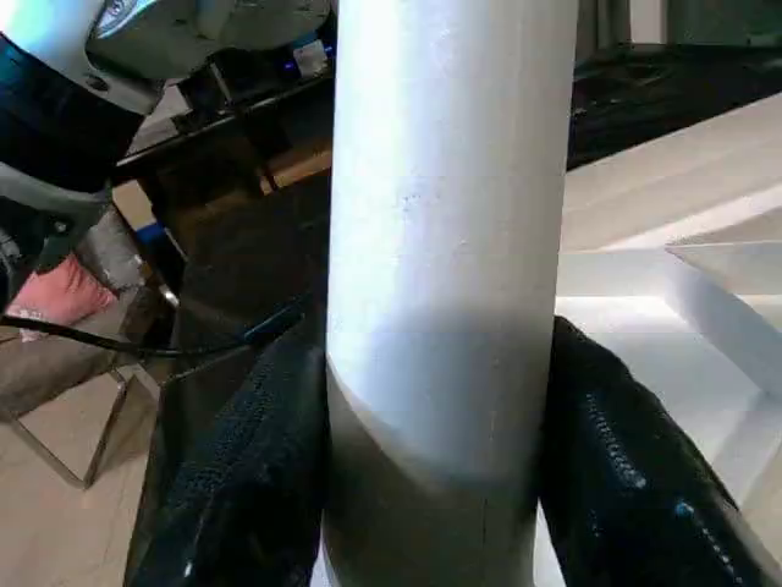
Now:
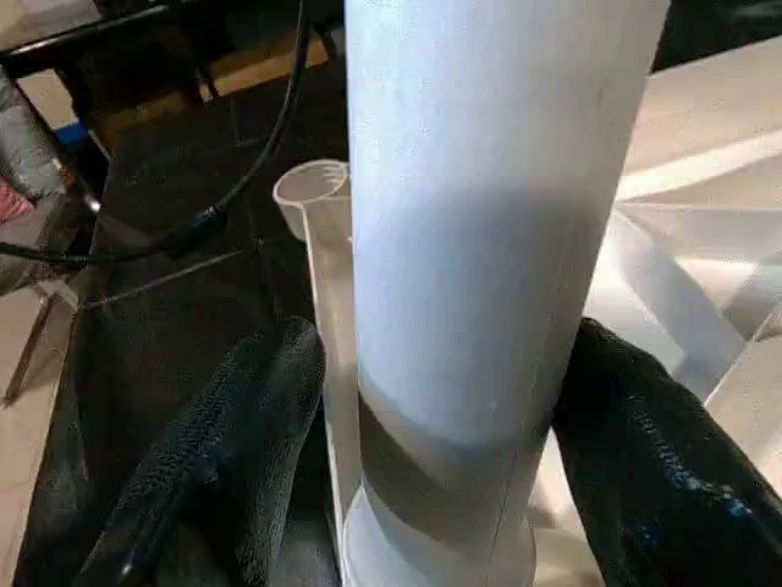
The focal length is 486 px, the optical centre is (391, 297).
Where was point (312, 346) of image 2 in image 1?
on the gripper
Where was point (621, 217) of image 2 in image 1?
[669, 259]
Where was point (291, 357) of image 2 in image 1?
on the gripper
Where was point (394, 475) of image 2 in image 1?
on the gripper
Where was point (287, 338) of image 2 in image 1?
on the gripper
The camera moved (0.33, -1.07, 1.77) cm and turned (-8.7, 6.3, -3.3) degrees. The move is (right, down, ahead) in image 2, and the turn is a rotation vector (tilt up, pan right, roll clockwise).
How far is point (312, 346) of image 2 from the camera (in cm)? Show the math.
Same point in image 1: it moves with the camera, so can't triangulate
Depth ≈ 8.6 cm
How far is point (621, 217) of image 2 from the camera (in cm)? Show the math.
Same point in image 1: (669, 259)
Lens distortion: small
Corrected for the turn = (669, 259) rotated by (8.7, -6.3, 3.3) degrees = (610, 202)
Parallax in y = 202 − 217 = -15 px
Pixels from centre = 202 − 297 = -95 px
Depth = (focal length × move down − pixels from centre × move ahead) / parallax = (486 × (-1.07) − (-95) × 1.77) / (-15) = (-520.02 − (-168.15)) / (-15) = -351.87 / (-15) = 23.5 cm
